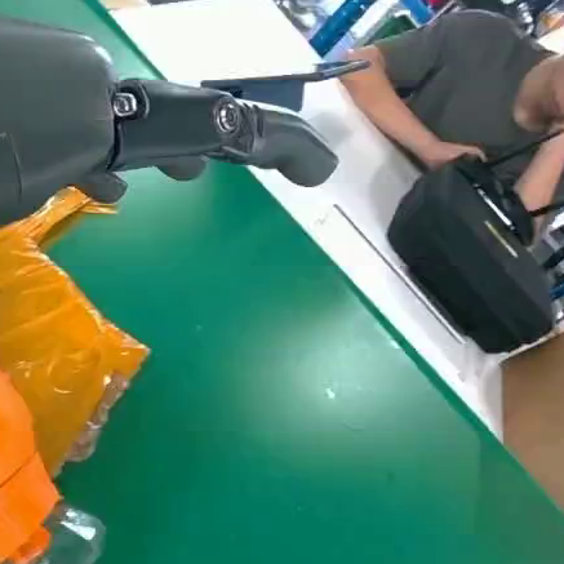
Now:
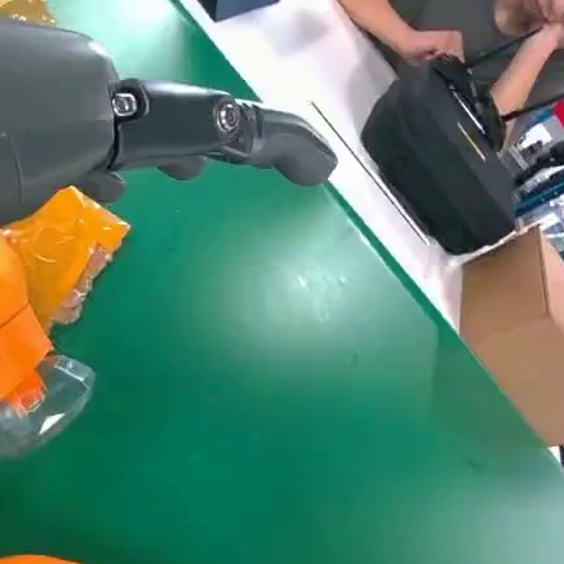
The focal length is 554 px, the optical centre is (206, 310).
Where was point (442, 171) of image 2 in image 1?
[471, 269]
